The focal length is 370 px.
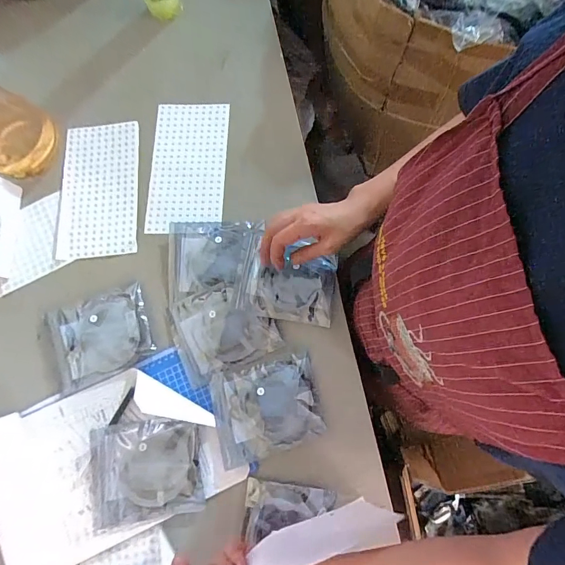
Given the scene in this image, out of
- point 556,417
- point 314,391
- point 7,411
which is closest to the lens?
point 556,417

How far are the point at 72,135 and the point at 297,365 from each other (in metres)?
0.56

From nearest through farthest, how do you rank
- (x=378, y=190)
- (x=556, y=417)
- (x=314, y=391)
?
(x=556, y=417)
(x=378, y=190)
(x=314, y=391)

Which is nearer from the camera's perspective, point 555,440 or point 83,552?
point 555,440

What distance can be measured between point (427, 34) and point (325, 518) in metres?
0.69

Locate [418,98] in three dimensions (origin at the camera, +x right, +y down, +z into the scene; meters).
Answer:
(0.238, -0.320, 0.596)

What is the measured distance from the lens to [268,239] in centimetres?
51.0

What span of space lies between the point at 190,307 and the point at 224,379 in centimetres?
11.9

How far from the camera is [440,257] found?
0.27 meters

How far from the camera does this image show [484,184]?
0.770ft

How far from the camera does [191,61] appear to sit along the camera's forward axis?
0.86 meters

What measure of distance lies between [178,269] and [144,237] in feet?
0.29

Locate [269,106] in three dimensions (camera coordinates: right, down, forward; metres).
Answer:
(-0.031, -0.487, 0.999)

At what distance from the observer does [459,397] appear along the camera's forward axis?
28.5cm

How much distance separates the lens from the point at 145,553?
548 mm

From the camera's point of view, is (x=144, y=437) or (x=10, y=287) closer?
(x=144, y=437)

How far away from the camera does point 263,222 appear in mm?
578

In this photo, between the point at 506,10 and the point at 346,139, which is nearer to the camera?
the point at 506,10

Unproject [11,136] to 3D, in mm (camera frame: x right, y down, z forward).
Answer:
(-443, -246, 667)

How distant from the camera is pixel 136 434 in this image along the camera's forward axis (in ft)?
1.83

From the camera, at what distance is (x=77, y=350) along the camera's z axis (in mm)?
604

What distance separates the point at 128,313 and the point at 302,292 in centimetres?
26.5

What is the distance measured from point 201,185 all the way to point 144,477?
17.17 inches
